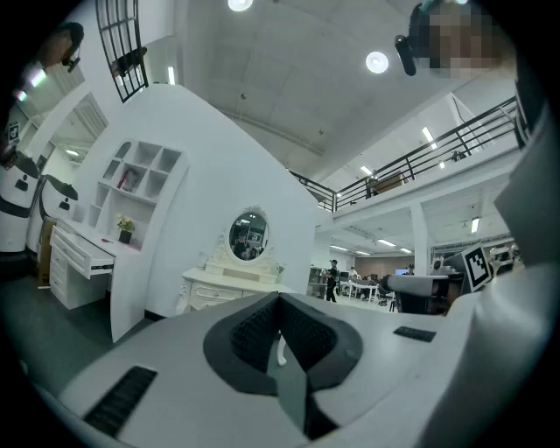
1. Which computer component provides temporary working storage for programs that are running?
Random-access memory (RAM).
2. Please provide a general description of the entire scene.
The photograph shows a large, bright indoor space with white walls, a high ceiling and an upper level bordered by a dark railing. White furniture, including a desk with shelving and an ornate piece with an oval mirror, stands near the wall on the left and in the centre. An open work area with tables and people is visible in the background on the right.
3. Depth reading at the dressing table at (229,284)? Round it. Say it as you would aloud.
three feet
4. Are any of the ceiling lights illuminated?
Yes, several are illuminated.
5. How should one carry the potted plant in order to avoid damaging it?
Upright, holding the pot's base.
